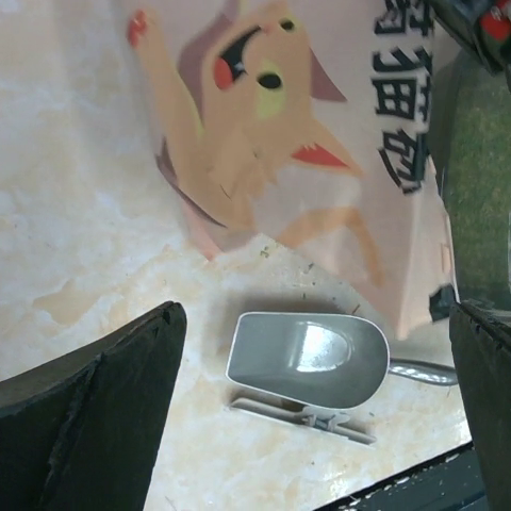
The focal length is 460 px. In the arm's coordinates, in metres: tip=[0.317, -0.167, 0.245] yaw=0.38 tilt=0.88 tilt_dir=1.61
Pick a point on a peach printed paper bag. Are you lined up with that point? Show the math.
Peach printed paper bag: at (287, 82)
Going straight down, the gripper lands at: (204, 262)
Offset right in the picture ~ 0.008 m
Offset up in the picture ~ 0.090 m
Picture right, in the arm's axes = (cos(yaw), sin(yaw)) = (cos(0.38), sin(0.38)) = (0.929, 0.371)
Picture up, in the arm's axes = (-sin(yaw), cos(yaw)) = (-0.371, 0.929)
Move = offset right * picture right + offset up * picture up = 0.008 * (0.929, 0.371) + 0.090 * (-0.371, 0.929) = (-0.026, 0.087) m
Target = tip + move = (0.317, -0.167) + (-0.026, 0.087) = (0.291, -0.080) m
Distance to move = sqrt((-0.026)**2 + 0.087**2) = 0.091 m
Lined up (within 0.02 m)? 0.091 >= 0.02, so no
